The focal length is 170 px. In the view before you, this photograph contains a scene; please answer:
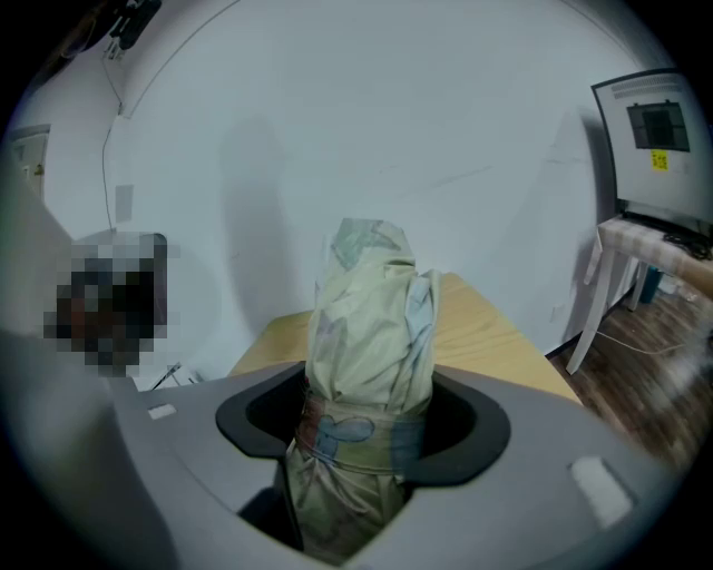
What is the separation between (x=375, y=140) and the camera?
1.078 ft

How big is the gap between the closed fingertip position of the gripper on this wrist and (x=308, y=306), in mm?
452

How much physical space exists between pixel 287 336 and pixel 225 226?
0.40 m

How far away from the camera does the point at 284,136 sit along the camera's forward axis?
33.4 centimetres

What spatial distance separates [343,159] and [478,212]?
365mm

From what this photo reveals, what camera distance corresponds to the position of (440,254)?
416 mm

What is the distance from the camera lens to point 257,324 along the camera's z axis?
1.940 ft

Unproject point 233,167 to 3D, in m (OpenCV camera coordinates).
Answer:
(-0.362, -0.330, 0.368)

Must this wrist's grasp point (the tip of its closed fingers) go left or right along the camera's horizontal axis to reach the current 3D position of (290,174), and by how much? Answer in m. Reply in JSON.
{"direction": "left", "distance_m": 0.166}

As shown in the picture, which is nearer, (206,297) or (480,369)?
(480,369)

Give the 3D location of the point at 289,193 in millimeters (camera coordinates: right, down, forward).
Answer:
(-179, -229, 394)

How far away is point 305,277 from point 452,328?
401 mm

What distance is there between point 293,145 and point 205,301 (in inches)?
27.36

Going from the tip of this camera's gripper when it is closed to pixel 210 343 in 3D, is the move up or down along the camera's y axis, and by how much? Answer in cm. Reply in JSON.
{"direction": "down", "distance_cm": 28.5}

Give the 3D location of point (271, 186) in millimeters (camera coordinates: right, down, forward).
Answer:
(-232, -253, 388)

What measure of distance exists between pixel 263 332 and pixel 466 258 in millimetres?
660

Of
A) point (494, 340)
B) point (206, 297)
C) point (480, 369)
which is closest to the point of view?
point (480, 369)

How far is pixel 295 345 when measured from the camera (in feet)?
1.24

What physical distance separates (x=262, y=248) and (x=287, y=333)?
26.3cm

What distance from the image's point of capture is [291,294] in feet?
1.70

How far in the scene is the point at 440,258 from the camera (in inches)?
16.58

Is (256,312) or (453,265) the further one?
(256,312)

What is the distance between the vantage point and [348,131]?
0.33 meters

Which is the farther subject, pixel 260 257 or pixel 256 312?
pixel 256 312

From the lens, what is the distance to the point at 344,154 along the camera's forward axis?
1.139 ft

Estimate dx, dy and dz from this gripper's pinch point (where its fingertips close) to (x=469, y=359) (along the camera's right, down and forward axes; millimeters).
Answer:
(165, 58, 92)

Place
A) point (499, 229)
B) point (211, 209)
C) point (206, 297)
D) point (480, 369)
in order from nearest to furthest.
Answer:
point (480, 369) → point (499, 229) → point (211, 209) → point (206, 297)
